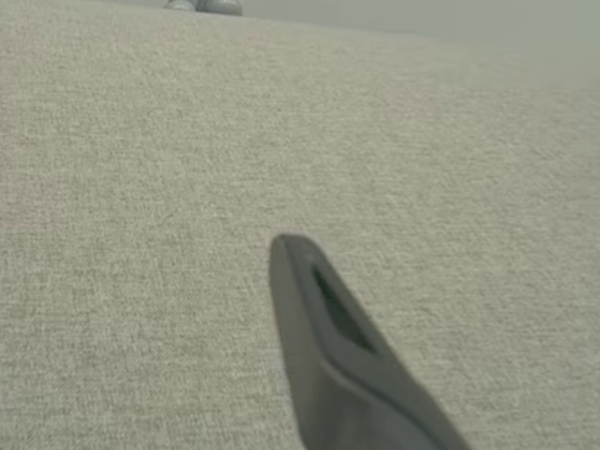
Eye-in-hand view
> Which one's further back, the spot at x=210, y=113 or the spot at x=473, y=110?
spot at x=473, y=110
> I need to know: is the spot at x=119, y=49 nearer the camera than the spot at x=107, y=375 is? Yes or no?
No
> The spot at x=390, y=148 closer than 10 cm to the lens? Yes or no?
No
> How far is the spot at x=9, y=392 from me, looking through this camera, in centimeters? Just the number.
16.3
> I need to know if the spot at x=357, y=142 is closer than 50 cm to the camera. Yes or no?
Yes
